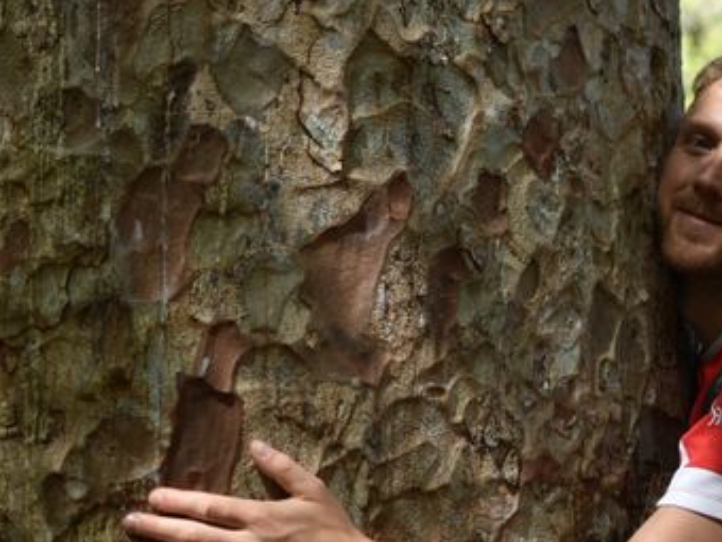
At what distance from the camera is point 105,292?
7.21 ft

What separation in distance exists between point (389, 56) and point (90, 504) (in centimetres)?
81

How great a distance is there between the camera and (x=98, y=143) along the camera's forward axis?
2200mm

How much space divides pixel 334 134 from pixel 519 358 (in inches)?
18.8

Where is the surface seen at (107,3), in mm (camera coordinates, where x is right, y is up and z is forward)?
(-372, 392, 2205)

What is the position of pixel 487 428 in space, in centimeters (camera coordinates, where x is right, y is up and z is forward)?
(20, -25, 238)

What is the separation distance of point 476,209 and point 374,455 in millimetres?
424

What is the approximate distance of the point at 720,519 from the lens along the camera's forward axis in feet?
8.09

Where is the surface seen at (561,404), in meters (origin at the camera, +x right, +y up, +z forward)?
(0.33, -0.22, 2.50)

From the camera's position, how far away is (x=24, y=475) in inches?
86.5

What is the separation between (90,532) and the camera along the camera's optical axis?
2193 mm

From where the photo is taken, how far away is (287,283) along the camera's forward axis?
225 cm

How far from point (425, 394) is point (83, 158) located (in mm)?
628

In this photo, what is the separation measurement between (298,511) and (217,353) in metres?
0.26

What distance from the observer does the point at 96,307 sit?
2.20 metres

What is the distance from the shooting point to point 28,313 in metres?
2.20

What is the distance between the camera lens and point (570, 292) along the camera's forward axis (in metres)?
2.53

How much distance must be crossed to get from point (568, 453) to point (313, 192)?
2.08 ft
